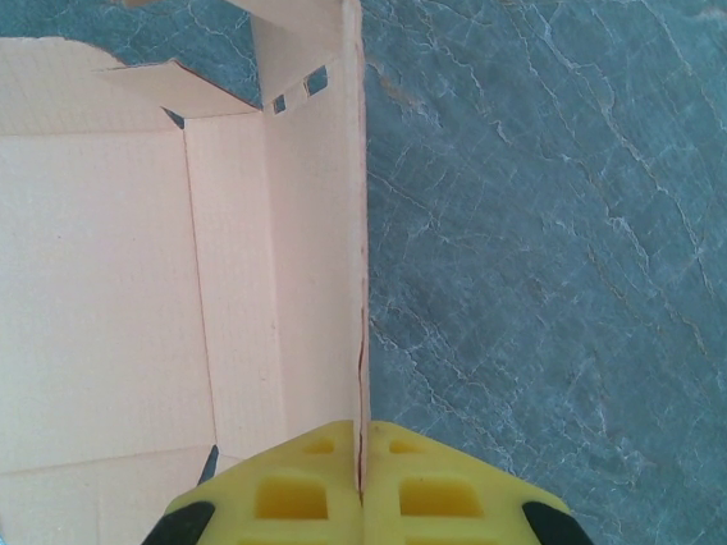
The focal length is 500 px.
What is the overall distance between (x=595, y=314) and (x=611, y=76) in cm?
14.4

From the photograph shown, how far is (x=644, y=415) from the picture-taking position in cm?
30.3

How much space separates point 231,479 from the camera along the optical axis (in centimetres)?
7.1

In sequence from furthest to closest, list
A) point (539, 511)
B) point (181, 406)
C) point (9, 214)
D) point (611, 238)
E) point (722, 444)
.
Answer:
point (722, 444) > point (611, 238) > point (181, 406) > point (9, 214) > point (539, 511)

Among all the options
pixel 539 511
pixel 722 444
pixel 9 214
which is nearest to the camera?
pixel 539 511

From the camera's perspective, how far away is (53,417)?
20.3 centimetres

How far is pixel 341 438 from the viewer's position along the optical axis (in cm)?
8.4

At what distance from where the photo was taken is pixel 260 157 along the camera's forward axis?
0.672 ft

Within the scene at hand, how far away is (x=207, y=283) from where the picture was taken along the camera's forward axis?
20.8 cm

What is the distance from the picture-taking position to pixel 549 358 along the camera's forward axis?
285 mm

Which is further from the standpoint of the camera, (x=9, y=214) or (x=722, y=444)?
(x=722, y=444)

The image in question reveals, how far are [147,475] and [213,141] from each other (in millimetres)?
144

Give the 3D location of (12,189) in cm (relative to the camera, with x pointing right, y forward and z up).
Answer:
(-13.4, 18.9, 3.2)

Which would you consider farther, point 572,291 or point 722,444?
point 722,444

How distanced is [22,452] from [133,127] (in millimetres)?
137

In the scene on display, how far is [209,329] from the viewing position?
21.0cm

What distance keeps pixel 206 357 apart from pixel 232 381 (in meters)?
0.015

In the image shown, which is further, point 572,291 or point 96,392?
point 572,291

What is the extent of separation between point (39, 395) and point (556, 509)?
0.208 metres

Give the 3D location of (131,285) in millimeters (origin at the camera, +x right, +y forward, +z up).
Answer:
(-94, 203, -5)

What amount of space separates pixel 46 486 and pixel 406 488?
0.649 ft

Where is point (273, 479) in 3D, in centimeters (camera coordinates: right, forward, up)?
(-1.3, 7.2, -3.0)

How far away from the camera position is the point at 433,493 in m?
0.073
